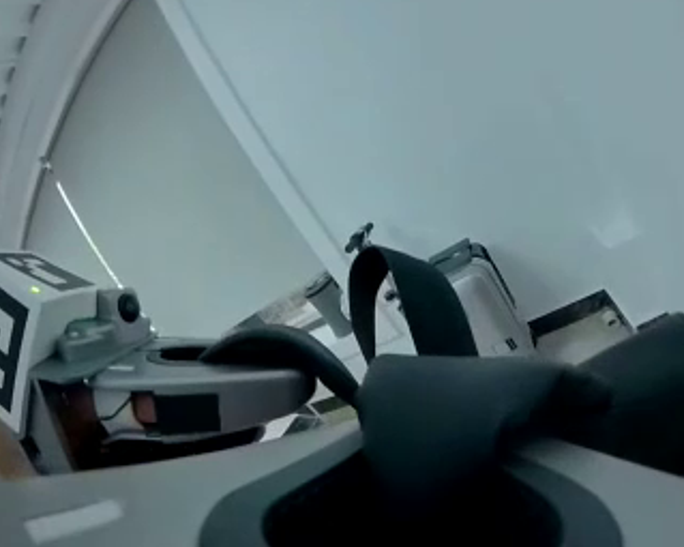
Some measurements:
point (x=339, y=99) z distance from camera (cm): 111
farthest of point (x=264, y=170) and point (x=189, y=146): point (x=189, y=146)
closest between point (x=228, y=264) and point (x=172, y=20): point (x=172, y=20)
point (x=543, y=262) depth value (cm): 107
camera range to point (x=329, y=226) (cm): 136
true distance point (x=329, y=226) to point (x=189, y=146) (cm): 91
